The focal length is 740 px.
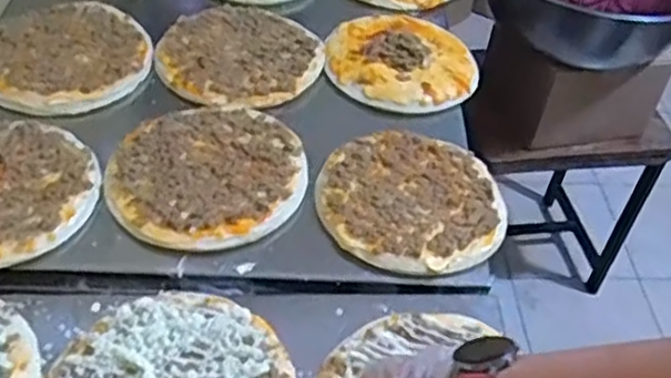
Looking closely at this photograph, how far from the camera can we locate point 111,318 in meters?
0.643

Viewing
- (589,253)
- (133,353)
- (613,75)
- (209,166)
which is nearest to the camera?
(133,353)

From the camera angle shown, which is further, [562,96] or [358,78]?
[562,96]

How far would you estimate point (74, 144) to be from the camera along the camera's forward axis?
820 mm

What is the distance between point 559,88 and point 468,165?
477mm

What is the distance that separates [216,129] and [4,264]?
0.855ft

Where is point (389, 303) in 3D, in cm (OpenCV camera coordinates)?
(5.1, 10.7, 69.3)

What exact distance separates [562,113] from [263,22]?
22.69 inches

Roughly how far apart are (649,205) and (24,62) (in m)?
1.598

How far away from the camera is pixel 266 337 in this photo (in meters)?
0.641

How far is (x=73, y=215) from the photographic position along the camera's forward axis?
0.756 m

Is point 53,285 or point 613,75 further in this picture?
point 613,75

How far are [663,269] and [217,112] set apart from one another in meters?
1.336

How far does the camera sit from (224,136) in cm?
84.3

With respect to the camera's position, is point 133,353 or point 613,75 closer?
point 133,353

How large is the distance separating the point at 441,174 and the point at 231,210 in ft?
0.770

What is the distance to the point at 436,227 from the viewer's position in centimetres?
76.3

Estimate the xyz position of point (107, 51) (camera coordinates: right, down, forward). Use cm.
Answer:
(-28.8, -17.4, 94.9)

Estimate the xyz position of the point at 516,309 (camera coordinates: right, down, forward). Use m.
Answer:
(0.393, 0.263, 1.600)

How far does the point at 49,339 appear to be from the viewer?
0.652m

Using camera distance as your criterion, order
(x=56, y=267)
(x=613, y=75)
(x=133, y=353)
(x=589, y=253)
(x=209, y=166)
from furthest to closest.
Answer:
(x=589, y=253) → (x=613, y=75) → (x=209, y=166) → (x=56, y=267) → (x=133, y=353)

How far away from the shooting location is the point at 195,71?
3.045ft

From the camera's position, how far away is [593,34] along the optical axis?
1.115 meters
